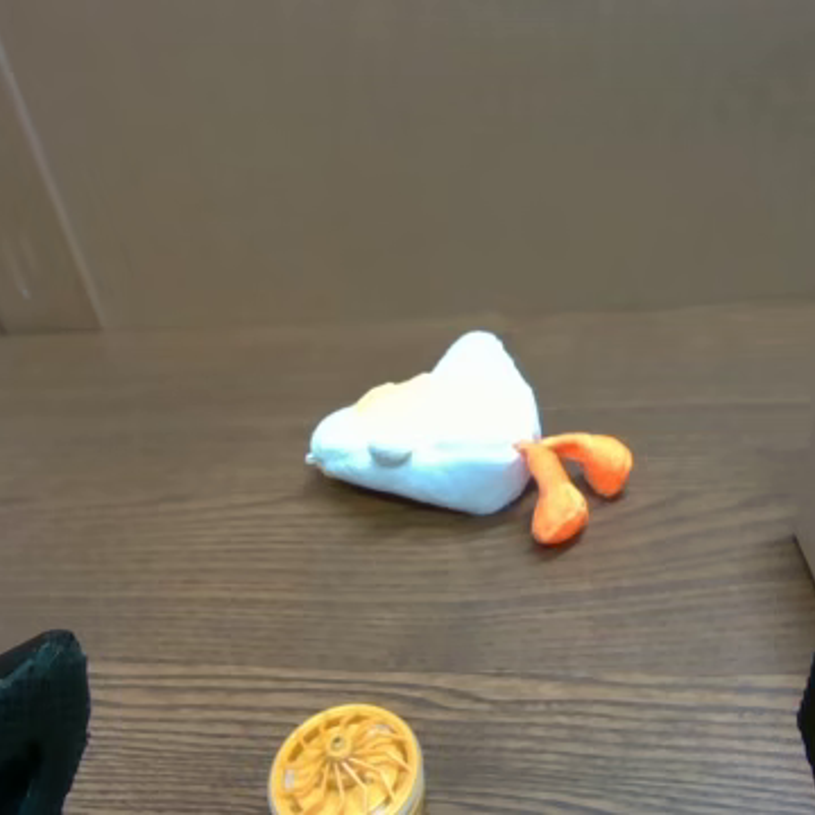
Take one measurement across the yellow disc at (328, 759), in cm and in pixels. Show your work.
Actual size ~ 4.9 cm
Edge pixels: (277, 759), (419, 759)
Apparent size = 419 - 277 = 142 px
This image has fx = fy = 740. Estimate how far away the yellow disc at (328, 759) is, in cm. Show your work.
Depth = focal length * actual size / apparent size = 740 * 4.9 / 142 = 25.5 cm
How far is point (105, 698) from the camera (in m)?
0.307
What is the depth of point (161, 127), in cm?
57.2
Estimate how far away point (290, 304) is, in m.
0.639
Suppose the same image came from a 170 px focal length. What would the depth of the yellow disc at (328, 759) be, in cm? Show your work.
Depth = focal length * actual size / apparent size = 170 * 4.9 / 142 = 5.9 cm
